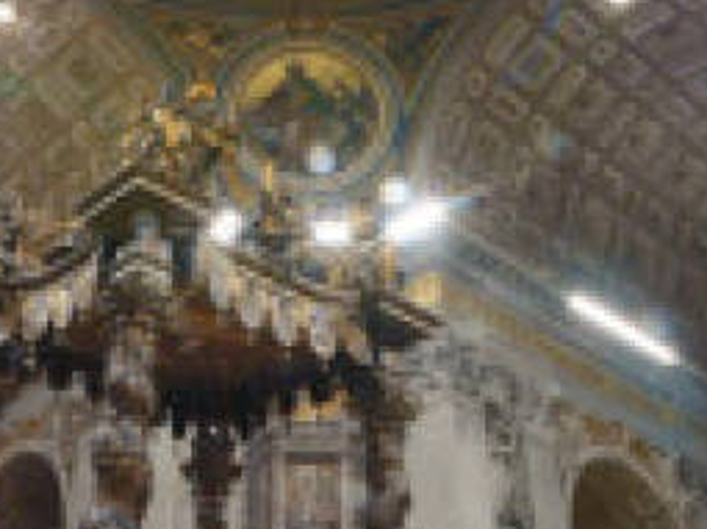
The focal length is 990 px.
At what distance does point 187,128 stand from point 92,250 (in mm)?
1202

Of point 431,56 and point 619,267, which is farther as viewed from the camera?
point 619,267

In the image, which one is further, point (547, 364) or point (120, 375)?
point (547, 364)

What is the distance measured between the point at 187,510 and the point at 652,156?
31.2ft

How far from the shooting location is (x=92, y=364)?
746 centimetres

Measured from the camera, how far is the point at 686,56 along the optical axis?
602 inches

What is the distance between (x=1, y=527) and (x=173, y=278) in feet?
30.5

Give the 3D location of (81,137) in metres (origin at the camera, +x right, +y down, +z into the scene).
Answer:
(-4.22, -1.98, 14.94)

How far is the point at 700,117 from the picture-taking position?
1646 cm

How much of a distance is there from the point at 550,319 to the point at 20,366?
977 centimetres

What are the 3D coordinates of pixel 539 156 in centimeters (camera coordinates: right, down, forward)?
(283, -171, 1584)

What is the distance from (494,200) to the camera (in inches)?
606

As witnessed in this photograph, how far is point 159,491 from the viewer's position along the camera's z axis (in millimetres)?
11847

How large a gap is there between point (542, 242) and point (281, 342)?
9813mm

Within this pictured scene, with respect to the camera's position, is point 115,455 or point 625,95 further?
point 625,95

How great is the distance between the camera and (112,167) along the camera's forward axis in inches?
588

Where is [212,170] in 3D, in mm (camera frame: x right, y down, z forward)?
(-1137, -759, 7867)

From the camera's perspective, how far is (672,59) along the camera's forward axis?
15.3 metres

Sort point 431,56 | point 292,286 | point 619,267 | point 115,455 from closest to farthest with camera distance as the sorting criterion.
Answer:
point 115,455 < point 292,286 < point 431,56 < point 619,267

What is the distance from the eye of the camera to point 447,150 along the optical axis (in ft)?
48.2

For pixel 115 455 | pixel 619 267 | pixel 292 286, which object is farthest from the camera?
pixel 619 267

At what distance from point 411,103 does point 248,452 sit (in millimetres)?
5479

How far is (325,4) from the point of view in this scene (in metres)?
14.7
